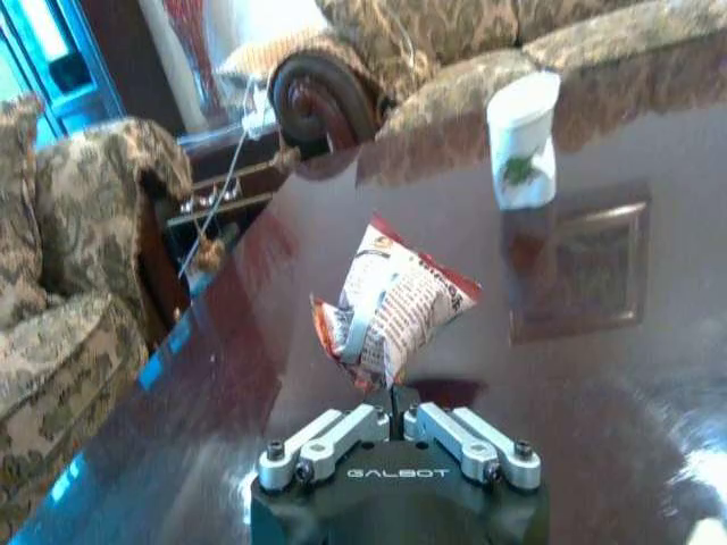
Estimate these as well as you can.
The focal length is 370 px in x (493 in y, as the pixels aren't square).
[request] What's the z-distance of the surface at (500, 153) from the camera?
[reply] 34.8cm.
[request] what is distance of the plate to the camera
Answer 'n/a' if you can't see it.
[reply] n/a
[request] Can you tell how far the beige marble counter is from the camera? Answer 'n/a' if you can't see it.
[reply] n/a
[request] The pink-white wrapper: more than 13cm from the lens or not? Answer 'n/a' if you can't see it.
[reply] Yep.
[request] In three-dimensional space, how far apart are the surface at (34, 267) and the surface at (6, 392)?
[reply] 26.7cm.
